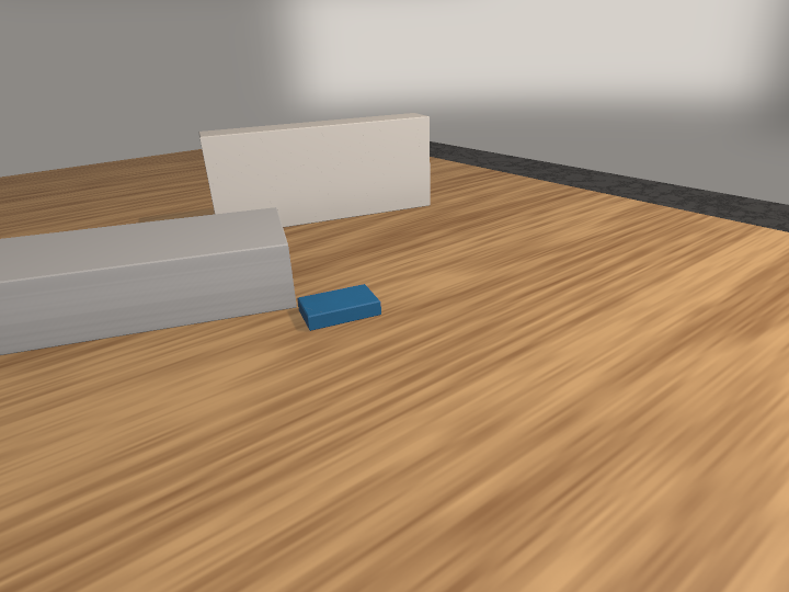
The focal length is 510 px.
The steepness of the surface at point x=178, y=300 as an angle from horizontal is 90 degrees.
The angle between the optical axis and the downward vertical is 64 degrees.
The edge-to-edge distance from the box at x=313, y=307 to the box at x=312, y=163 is 0.195 meters.
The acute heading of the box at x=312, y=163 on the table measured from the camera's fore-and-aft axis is 70 degrees.
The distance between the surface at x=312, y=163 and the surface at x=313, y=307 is 0.230 meters.
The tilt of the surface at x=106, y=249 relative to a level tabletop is 0 degrees.
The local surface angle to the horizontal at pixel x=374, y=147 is 90 degrees.
